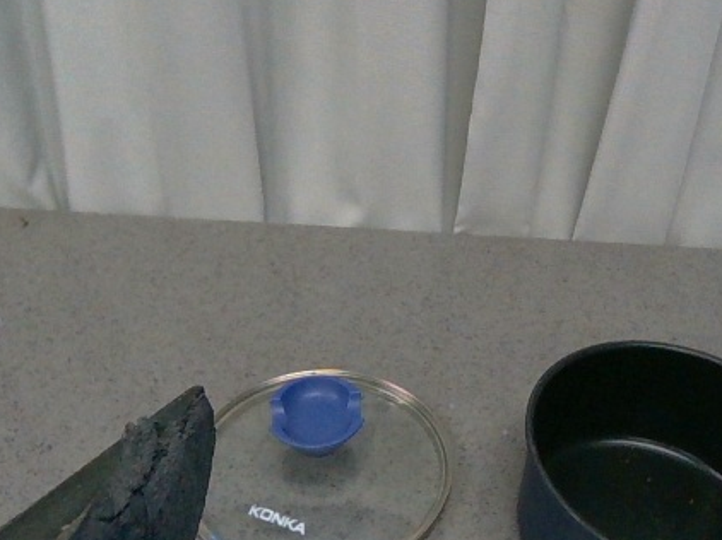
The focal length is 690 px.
Move the jaws to point at the pot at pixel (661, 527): how far each way, in inches? Roughly is fine. Leave out the unit. Count left and up as positive.
-5, -11
does the lid at pixel (331, 474) fall within 8 inches of gripper tips
Nope.
How far does the TCP still need to travel forward to reach the level of the pot, in inches? Roughly is fine. Leave out the unit.
8
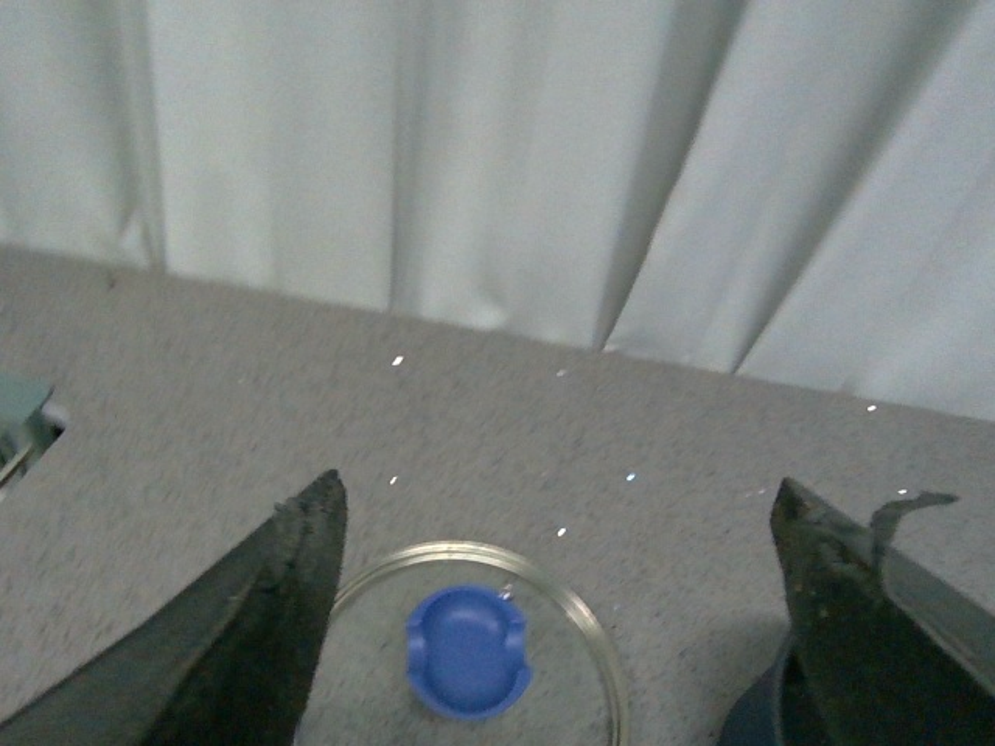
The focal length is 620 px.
Move the jaws to point at the lid at pixel (457, 644): how far each way, in inches? Roughly is fine. Leave out the unit. Use signs: + is left and up.
1, -7
How far does the TCP still need to travel forward to reach the level of the lid at pixel (457, 644), in inches? Roughly is fine. Leave out the unit.
4
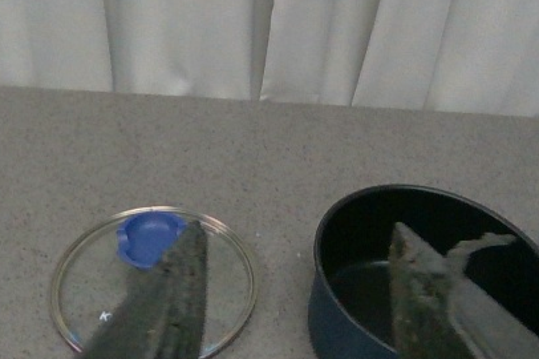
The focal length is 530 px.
Move the jaws to point at the lid at pixel (108, 259): how far each way, in inches? Roughly is fine. Leave out the unit. Count left and up as positive.
5, -10
How far does the TCP still need to travel forward to reach the level of the lid at pixel (108, 259), in inches? Roughly is fine. Leave out the unit.
11
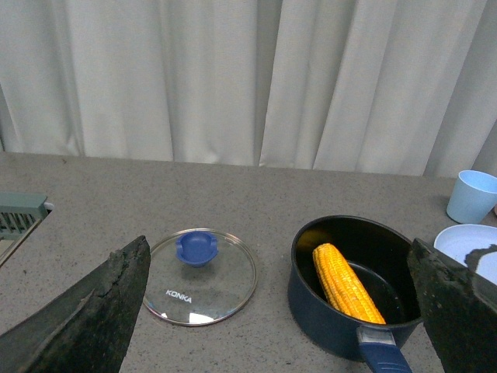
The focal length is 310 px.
Move the jaws to point at the corn: how far each way, in inches? Roughly is fine. Leave out the unit. Positive means left and up.
-4, -8
How far does the TCP still need to travel forward to reach the level of the corn, in inches? Roughly is fine. Leave out the unit.
7
